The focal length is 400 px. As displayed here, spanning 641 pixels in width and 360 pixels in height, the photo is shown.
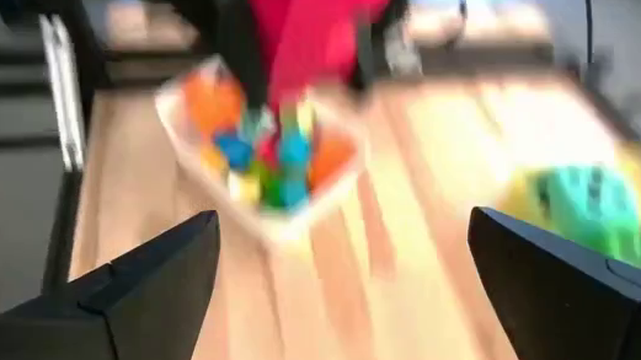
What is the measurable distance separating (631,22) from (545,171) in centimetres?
290.7

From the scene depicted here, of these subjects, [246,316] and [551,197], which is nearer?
[246,316]

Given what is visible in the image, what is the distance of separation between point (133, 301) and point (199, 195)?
1.271 ft

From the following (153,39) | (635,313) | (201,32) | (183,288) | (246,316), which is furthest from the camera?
(153,39)

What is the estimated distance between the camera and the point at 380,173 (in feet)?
1.614

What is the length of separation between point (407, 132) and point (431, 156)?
47mm

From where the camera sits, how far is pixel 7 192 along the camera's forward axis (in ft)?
1.334

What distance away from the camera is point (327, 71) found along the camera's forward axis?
140 mm

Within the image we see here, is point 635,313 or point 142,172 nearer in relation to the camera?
point 635,313

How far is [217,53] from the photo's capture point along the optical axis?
0.144 m

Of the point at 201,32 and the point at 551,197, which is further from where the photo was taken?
the point at 551,197

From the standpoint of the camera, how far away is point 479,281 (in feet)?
1.404

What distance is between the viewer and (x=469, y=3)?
0.744 meters

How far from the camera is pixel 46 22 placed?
0.406m

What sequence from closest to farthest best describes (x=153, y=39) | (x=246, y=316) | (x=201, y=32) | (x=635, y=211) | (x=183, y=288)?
(x=183, y=288) < (x=201, y=32) < (x=246, y=316) < (x=635, y=211) < (x=153, y=39)

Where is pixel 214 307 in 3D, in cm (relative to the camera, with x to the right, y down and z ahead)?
(-9.8, 11.8, 37.4)

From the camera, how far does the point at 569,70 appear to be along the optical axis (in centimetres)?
65.6

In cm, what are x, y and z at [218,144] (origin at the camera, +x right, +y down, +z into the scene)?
(-11.2, -3.9, 43.8)

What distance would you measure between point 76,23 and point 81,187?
0.174m

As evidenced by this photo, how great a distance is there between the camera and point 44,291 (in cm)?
35.8

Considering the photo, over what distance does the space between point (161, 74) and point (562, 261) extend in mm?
535

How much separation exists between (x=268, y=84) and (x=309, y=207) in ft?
0.755

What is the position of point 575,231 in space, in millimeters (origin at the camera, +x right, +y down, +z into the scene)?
(253, 51, 401)
